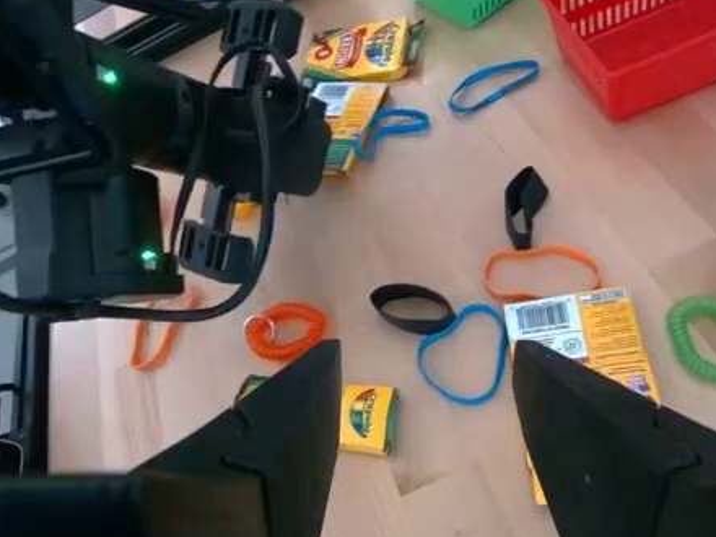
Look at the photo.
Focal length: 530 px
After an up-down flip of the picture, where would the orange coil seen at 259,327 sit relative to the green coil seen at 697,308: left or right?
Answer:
Left.
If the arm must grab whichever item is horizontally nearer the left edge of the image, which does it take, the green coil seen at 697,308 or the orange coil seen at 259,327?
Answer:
The orange coil.
